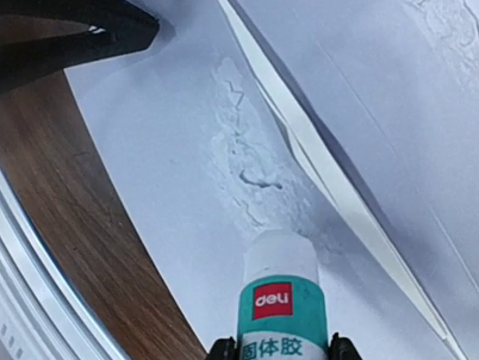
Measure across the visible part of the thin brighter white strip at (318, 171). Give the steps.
Physical span ~ 1.1 cm
Opposite edges: (309, 178), (335, 160)
Span in the image = sqrt((335 - 309)**2 + (178 - 160)**2) = 32 px
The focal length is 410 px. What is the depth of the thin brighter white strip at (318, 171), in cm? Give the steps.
Depth = focal length * physical span / span in the image = 410 * 1.1 / 32 = 14.1 cm
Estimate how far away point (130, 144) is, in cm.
17.1
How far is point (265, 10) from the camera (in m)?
0.14
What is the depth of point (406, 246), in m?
0.13
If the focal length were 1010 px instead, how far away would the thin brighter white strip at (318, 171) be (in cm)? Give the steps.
Depth = focal length * physical span / span in the image = 1010 * 1.1 / 32 = 34.7 cm
